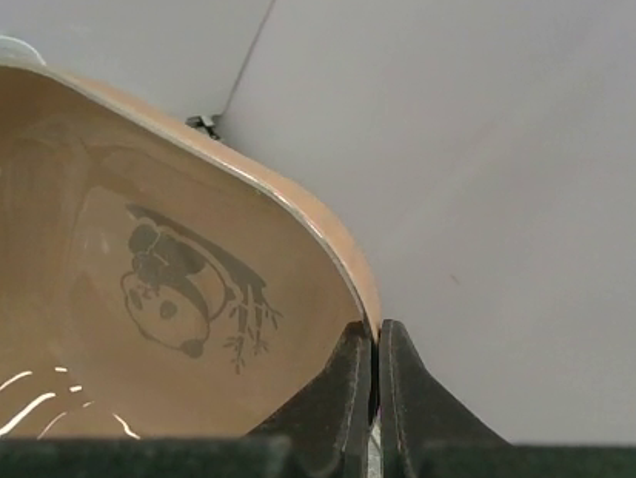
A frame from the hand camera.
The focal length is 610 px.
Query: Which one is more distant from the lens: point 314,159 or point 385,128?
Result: Point 314,159, I'd say.
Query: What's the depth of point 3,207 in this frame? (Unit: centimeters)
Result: About 19.8cm from the camera.
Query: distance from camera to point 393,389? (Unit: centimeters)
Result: Approximately 9.8cm.
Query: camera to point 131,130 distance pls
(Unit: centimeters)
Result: Estimated at 17.9cm.
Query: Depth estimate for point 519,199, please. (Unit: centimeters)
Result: Maybe 41.2cm.
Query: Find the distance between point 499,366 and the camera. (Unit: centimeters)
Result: 45.6cm from the camera.
